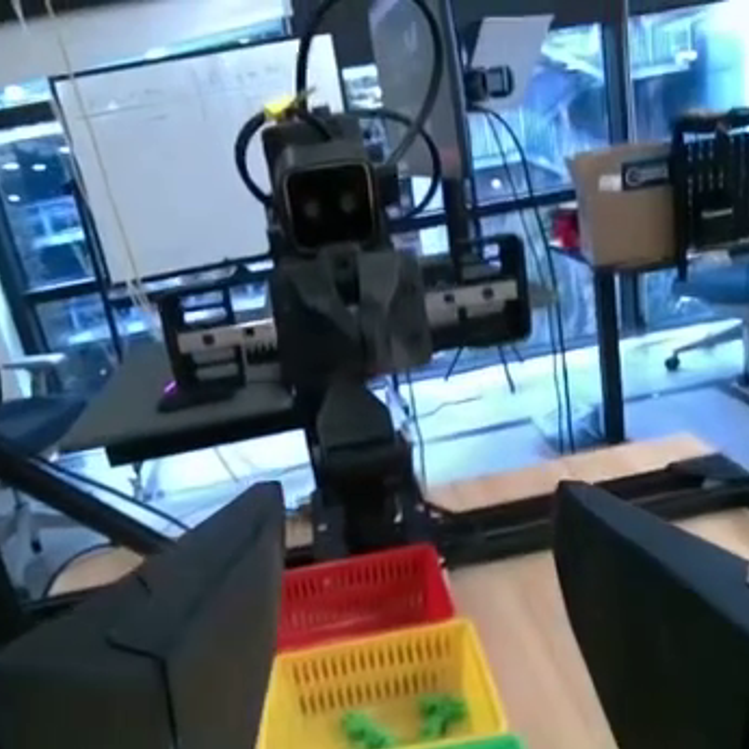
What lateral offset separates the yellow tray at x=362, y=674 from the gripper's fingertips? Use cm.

1.2 centimeters to the left

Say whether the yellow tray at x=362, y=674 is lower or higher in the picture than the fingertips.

Lower

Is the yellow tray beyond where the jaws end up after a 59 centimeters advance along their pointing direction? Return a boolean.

False

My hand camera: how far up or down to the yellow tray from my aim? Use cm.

32.0 centimeters down

